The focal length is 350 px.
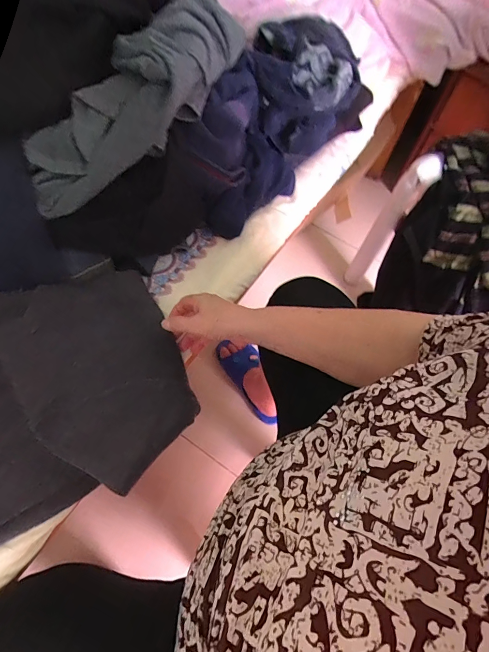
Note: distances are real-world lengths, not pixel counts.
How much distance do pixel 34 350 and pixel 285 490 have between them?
38.8 centimetres

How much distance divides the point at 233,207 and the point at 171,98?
19.8 centimetres

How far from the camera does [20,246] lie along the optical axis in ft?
1.676

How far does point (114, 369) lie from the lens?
0.480 meters

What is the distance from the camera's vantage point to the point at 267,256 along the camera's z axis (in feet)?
2.203

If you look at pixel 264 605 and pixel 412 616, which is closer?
pixel 412 616

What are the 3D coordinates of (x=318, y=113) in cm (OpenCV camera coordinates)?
(12.3, -35.4, 57.8)

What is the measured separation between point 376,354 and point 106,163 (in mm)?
435

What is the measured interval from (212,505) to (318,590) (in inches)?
28.03

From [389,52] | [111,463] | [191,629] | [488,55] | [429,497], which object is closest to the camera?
[429,497]

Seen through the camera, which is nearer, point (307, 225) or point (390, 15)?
point (390, 15)

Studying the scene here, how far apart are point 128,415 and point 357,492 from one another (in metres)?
0.315

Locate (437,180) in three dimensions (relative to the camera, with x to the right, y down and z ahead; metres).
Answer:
(0.430, -0.323, 0.768)

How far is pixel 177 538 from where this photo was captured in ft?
2.640

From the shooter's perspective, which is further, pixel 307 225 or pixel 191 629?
pixel 307 225

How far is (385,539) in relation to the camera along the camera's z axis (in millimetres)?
208

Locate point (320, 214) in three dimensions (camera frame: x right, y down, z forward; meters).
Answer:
(0.273, -0.397, 1.235)

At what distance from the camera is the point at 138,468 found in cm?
44.2

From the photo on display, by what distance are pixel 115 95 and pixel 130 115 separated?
0.034 m

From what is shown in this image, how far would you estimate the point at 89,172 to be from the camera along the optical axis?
1.585 ft

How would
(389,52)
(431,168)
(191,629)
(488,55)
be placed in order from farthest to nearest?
(488,55)
(389,52)
(431,168)
(191,629)

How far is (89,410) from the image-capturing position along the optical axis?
0.455m

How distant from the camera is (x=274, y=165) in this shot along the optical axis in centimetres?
64.9
